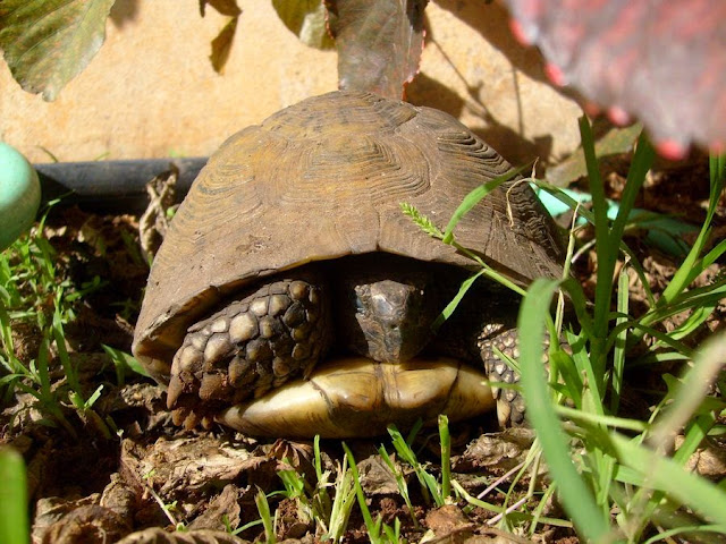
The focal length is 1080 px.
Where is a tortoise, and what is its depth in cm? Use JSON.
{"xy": [340, 275], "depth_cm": 33.1}
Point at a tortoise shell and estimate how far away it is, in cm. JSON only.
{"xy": [334, 207], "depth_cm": 31.8}
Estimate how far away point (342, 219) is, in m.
0.31
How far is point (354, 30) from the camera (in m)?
0.42
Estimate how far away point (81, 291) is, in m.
0.40
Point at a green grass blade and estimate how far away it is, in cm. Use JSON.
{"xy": [477, 200], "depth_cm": 27.0}
